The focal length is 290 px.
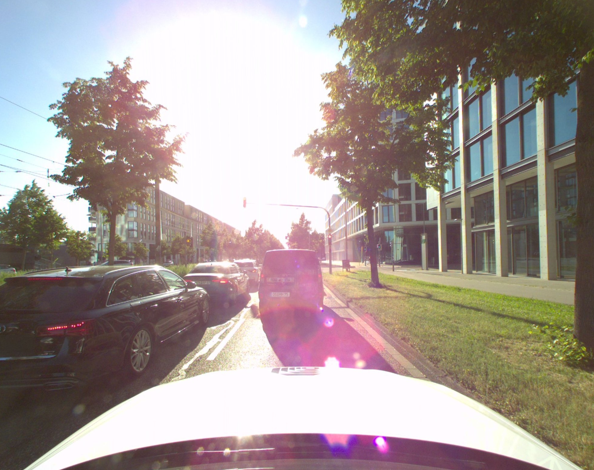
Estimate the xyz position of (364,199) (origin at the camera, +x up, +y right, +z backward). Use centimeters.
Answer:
(158, 309, -1359)

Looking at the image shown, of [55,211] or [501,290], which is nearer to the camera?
[501,290]

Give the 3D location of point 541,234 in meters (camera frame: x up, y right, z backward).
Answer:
(0.00, 14.20, -17.34)

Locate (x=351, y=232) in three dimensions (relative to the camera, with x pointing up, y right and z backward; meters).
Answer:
(0.54, 13.68, -73.77)

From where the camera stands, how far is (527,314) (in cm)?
702

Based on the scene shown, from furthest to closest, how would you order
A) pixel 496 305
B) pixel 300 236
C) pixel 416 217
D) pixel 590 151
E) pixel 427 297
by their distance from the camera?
pixel 300 236
pixel 416 217
pixel 427 297
pixel 496 305
pixel 590 151

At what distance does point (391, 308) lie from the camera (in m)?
7.58

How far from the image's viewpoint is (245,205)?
929 inches

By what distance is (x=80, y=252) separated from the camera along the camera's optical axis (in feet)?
137

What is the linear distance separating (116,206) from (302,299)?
11346 millimetres

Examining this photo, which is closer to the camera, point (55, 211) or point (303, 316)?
point (303, 316)

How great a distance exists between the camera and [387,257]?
53730 millimetres

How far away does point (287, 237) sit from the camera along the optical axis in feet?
229

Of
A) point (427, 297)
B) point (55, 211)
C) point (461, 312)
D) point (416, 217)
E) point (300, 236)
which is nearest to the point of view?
point (461, 312)

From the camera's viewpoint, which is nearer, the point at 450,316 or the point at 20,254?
the point at 450,316

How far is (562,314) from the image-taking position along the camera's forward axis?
6.77m

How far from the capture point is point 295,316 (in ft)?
24.5

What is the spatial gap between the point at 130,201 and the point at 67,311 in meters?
14.4

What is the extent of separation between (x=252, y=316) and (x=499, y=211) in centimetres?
2071

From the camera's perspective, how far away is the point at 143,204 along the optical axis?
50.9 ft

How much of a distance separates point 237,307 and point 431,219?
45.9 m

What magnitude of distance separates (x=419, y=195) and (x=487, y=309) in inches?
1755

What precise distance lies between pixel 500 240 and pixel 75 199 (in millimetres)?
25405
